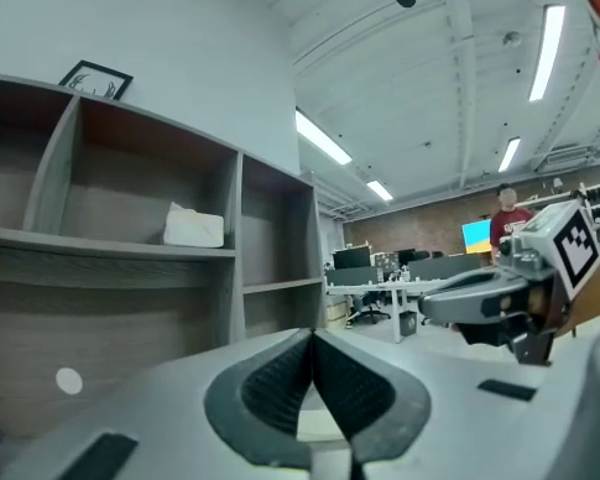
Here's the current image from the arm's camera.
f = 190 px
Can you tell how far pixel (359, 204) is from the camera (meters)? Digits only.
4.453
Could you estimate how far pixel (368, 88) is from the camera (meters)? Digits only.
1.673
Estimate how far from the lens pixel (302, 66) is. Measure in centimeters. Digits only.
142.6
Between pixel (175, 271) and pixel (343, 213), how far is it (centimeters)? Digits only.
477.3
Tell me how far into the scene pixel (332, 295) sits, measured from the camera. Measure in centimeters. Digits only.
293.0
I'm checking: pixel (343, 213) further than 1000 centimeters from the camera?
no
